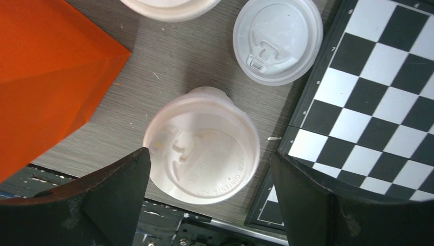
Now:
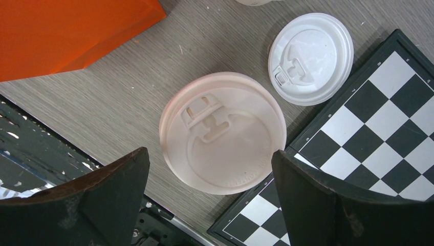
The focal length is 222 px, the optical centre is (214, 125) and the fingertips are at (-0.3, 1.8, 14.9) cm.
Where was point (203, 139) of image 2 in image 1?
[180, 161]
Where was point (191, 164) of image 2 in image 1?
[179, 185]
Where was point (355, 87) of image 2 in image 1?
[334, 45]
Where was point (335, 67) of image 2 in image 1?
[308, 31]
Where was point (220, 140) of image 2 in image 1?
[196, 156]
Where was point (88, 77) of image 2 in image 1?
[93, 128]
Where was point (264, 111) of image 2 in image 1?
[223, 123]
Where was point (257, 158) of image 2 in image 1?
[235, 163]
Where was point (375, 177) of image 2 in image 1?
[393, 124]
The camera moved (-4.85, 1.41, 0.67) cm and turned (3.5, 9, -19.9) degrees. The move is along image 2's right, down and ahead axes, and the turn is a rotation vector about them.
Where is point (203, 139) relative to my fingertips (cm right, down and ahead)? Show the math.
In image 1: (180, 161)
Lens distortion: small
Corrected for the turn = (180, 161) rotated by (-3.5, -9, 19.9) degrees = (130, 156)
Parallax in x = 130 - 203 = -73 px
Pixels from centre = 130 - 214 = -84 px
Depth = (focal length * move right - pixels from centre * move ahead) / parallax = (222 * (-4.85) - (-84) * 0.67) / (-73) = (-1076.7 - (-56.28)) / (-73) = -1020.42 / (-73) = 14.0 cm
Right of the camera = (x - centre x) * depth / focal length = (203 - 214) * 14.0 / 222 = -0.7 cm
Down from the camera = (y - centre y) * depth / focal length = (139 - 125) * 14.0 / 222 = 0.9 cm
Offset = (right, down, depth) - fingertips = (-0.7, 0.9, 14.0) - (-0.3, 1.8, 14.9) = (-0.4, -0.9, -0.9) cm
Between the fingers? maybe
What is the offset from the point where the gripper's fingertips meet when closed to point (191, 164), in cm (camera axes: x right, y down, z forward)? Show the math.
In image 1: (179, 185)
Lens distortion: small
Corrected for the turn = (179, 185) rotated by (-3.5, -9, 19.9) degrees = (119, 180)
Parallax in x = 119 - 191 = -72 px
Pixels from centre = 119 - 214 = -95 px
Depth = (focal length * move right - pixels from centre * move ahead) / parallax = (222 * (-4.85) - (-95) * 0.67) / (-72) = (-1076.7 - (-63.65)) / (-72) = -1013.05 / (-72) = 14.1 cm
Right of the camera = (x - centre x) * depth / focal length = (191 - 214) * 14.1 / 222 = -1.5 cm
Down from the camera = (y - centre y) * depth / focal length = (164 - 125) * 14.1 / 222 = 2.5 cm
Offset = (right, down, depth) - fingertips = (-1.5, 2.5, 14.1) - (-0.3, 1.8, 14.9) = (-1.2, 0.7, -0.8) cm
Between the fingers? yes
